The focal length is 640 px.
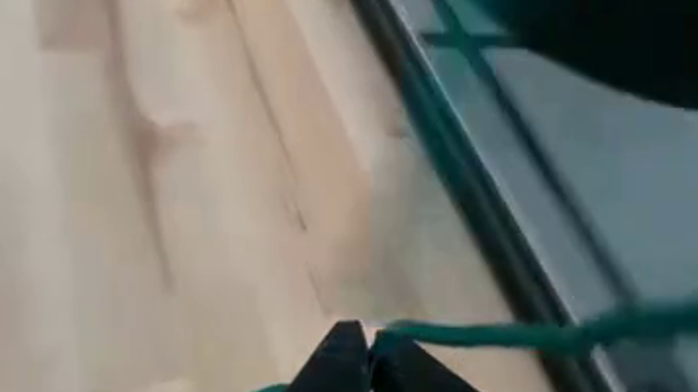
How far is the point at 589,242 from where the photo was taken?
1.55 metres

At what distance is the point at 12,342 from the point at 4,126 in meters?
0.13

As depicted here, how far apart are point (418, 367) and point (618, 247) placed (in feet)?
5.30

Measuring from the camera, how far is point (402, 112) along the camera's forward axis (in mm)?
436

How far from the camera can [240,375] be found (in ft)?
0.93

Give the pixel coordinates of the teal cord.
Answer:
(422,332)

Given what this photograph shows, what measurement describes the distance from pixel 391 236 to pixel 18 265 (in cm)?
19.4

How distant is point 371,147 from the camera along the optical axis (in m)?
0.41

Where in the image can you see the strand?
(661, 314)

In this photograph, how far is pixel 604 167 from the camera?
5.739ft

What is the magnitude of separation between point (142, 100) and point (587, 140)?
64.39 inches

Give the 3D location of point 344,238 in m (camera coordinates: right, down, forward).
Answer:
(-0.003, 0.024, 0.352)

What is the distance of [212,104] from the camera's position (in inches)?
15.20

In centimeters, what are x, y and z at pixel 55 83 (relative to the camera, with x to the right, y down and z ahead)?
(-16.9, -6.5, 35.9)

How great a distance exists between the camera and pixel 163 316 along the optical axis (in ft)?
0.95

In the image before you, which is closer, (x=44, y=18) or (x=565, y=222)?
(x=44, y=18)

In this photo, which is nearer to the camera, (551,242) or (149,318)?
(149,318)

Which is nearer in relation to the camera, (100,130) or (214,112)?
(100,130)

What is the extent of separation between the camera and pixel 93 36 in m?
0.39
